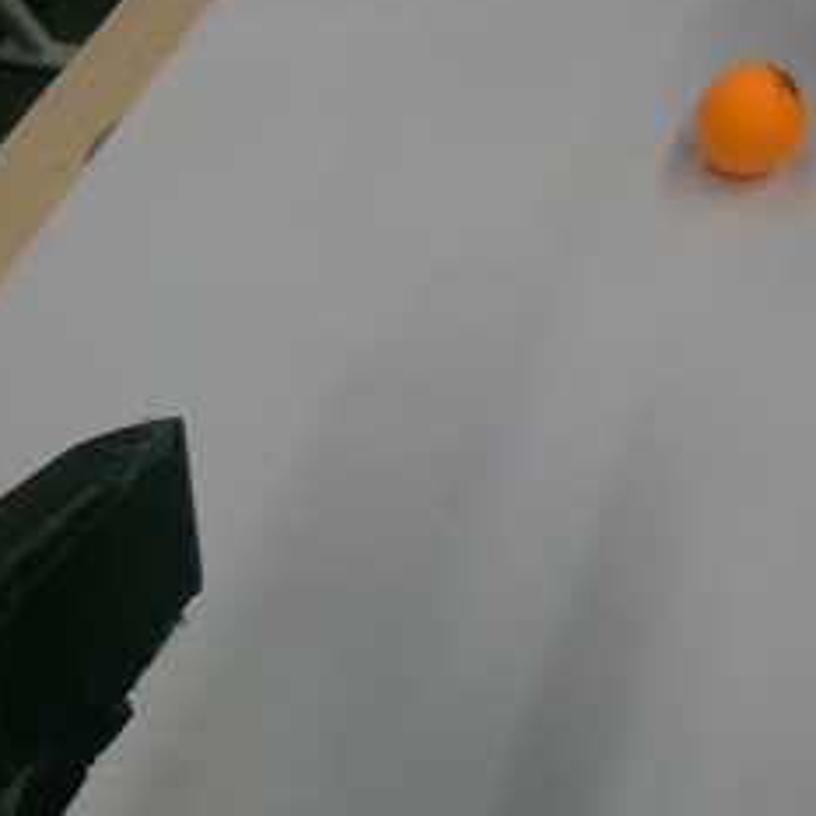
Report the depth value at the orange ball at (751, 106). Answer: Around 271 millimeters
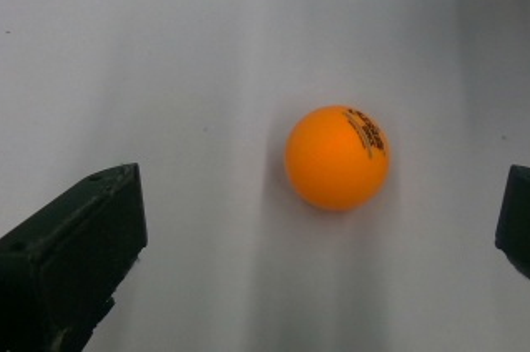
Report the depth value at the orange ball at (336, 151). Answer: Around 125 millimeters
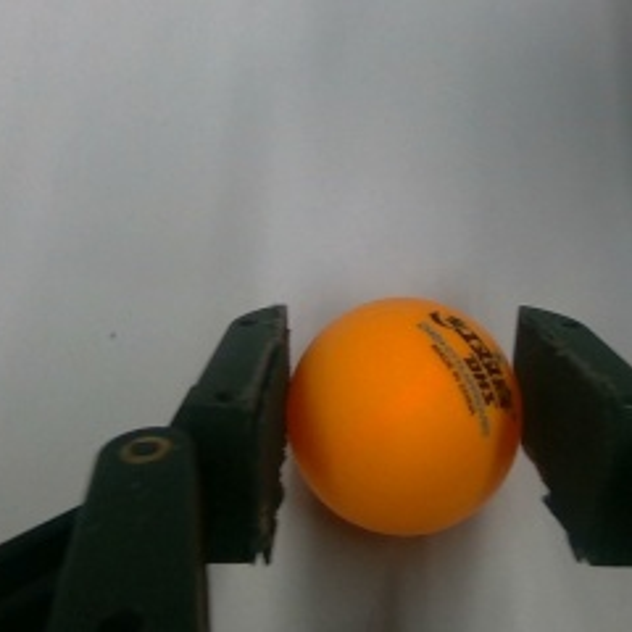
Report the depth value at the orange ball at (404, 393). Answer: Around 75 millimeters
